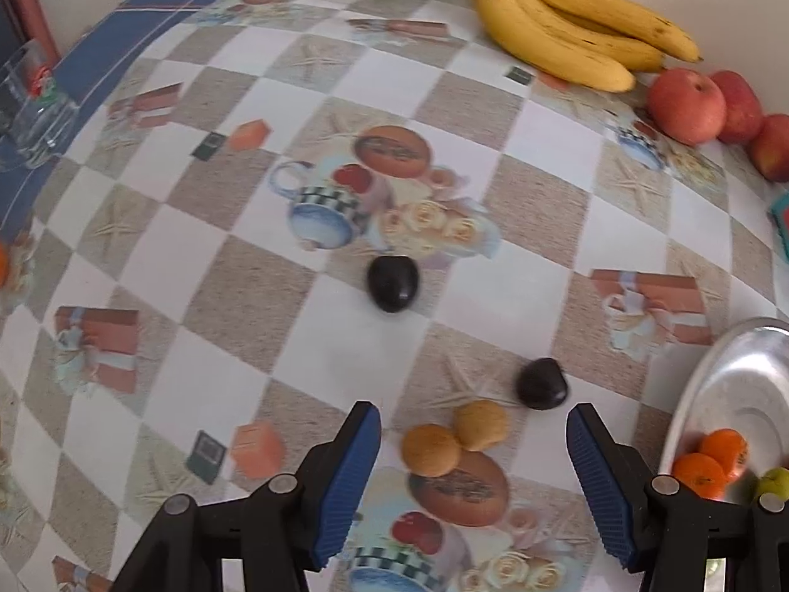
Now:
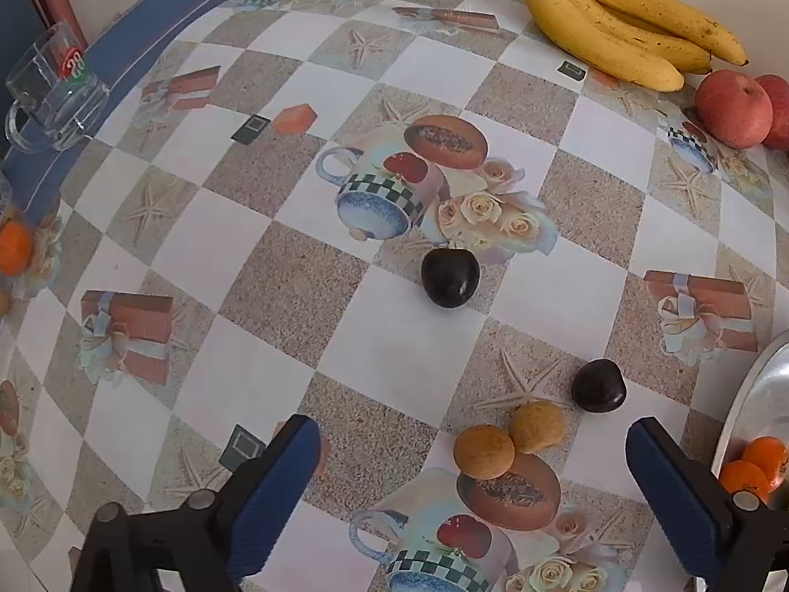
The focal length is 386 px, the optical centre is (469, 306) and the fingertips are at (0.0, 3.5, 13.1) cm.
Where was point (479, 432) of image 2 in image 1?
[423, 431]
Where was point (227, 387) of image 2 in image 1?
[191, 395]
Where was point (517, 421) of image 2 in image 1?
[461, 419]
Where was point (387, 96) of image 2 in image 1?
[337, 109]
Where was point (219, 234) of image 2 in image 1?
[179, 248]
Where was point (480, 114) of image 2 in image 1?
[425, 123]
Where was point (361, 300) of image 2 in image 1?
[312, 307]
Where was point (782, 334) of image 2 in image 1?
[735, 326]
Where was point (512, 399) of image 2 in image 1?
[458, 399]
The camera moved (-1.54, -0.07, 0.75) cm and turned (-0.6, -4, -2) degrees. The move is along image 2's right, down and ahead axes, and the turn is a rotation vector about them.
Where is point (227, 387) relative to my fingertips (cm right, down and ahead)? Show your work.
In image 1: (191, 395)
Lens distortion: too large to triangulate
Depth ≈ 16.6 cm
Right of the camera ≈ -12.4 cm
Down from the camera ≈ 4.1 cm
Offset = (right, down, depth) - fingertips = (-12.4, 4.1, 16.6) - (0.0, 3.5, 13.1) = (-12.4, 0.6, 3.5) cm
Between the fingers? no
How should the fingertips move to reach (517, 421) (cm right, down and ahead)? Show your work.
In image 1: (461, 419)
Lens distortion: too large to triangulate
Depth ≈ 16.7 cm
Right of the camera ≈ 2.2 cm
Down from the camera ≈ 5.1 cm
Offset = (right, down, depth) - fingertips = (2.2, 5.1, 16.7) - (0.0, 3.5, 13.1) = (2.2, 1.6, 3.6) cm
Between the fingers? no
